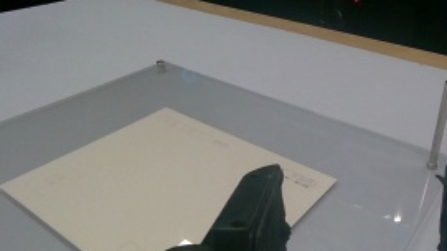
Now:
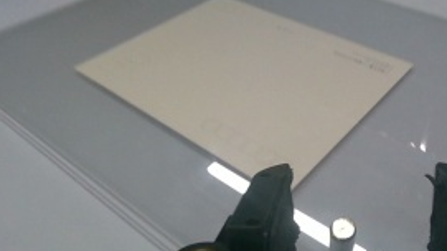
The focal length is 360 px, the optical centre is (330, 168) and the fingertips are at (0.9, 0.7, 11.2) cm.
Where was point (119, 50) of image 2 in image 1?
[51, 166]
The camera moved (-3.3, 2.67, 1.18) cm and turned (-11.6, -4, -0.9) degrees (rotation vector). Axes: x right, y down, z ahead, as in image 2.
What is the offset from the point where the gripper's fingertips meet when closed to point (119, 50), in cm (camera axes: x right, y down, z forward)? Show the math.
Same point in image 1: (51, 166)
Lens distortion: small
With the camera's turn undone = (51, 166) rotated by (11.6, 4, 0.9) degrees = (84, 90)
Parallax in y = 90 - 50 = 40 px
Pixels from centre = 90 - 168 = -78 px
Depth = (focal length * move down - pixels from centre * move ahead) / parallax = (360 * 2.67 - (-78) * 1.18) / 40 = (961.2 - (-92.04)) / 40 = 1053.24 / 40 = 26.3 cm
Right of the camera: about -15.6 cm
Down from the camera: about -8.7 cm
From the fingertips = (right, down, depth) - fingertips = (-15.6, -8.7, 26.3) - (0.9, 0.7, 11.2) = (-16.5, -9.4, 15.1) cm
Would the fingertips close on that exact spot? no
